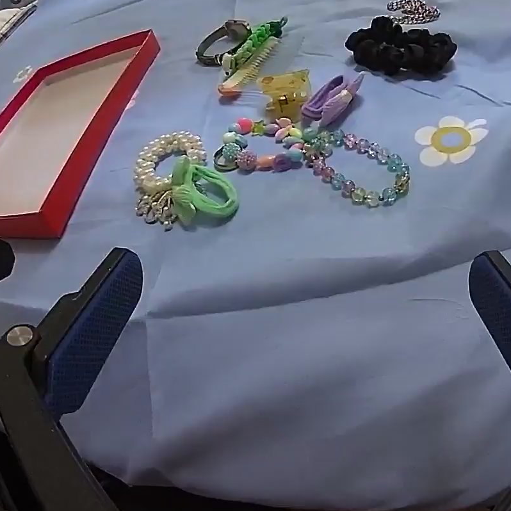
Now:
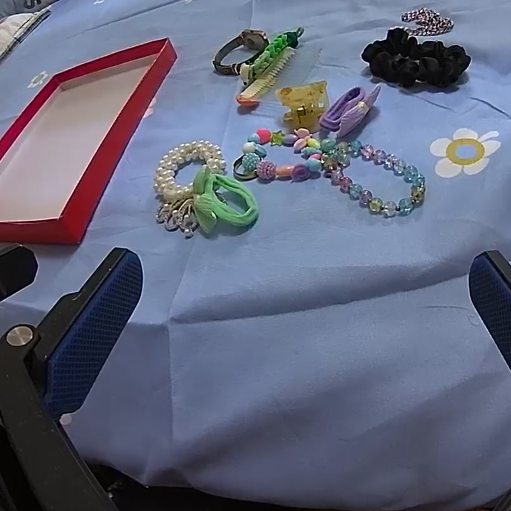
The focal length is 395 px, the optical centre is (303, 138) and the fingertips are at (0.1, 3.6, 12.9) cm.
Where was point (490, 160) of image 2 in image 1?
[477, 148]
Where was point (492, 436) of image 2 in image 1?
[482, 434]
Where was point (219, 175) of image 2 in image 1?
[199, 166]
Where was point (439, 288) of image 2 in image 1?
[424, 280]
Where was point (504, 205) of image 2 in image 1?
[492, 194]
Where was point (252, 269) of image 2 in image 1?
[232, 262]
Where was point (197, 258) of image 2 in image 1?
[176, 251]
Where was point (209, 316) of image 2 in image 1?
[188, 310]
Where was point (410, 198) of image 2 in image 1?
[394, 188]
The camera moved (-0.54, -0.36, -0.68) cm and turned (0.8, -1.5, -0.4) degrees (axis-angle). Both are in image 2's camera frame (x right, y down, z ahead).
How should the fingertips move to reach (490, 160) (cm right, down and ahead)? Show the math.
In image 1: (477, 148)
Lens distortion: too large to triangulate
Depth by eye ≈ 22.1 cm
Right of the camera ≈ 11.4 cm
Down from the camera ≈ 1.4 cm
From the fingertips = (right, down, depth) - fingertips = (11.4, 1.4, 22.1) - (0.1, 3.6, 12.9) = (11.3, -2.2, 9.2) cm
Between the fingers? no
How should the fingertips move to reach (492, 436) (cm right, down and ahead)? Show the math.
In image 1: (482, 434)
Lens distortion: too large to triangulate
Depth by eye ≈ 12.1 cm
Right of the camera ≈ 8.3 cm
Down from the camera ≈ 13.1 cm
From the fingertips = (right, down, depth) - fingertips = (8.3, 13.1, 12.1) - (0.1, 3.6, 12.9) = (8.2, 9.5, -0.8) cm
Between the fingers? no
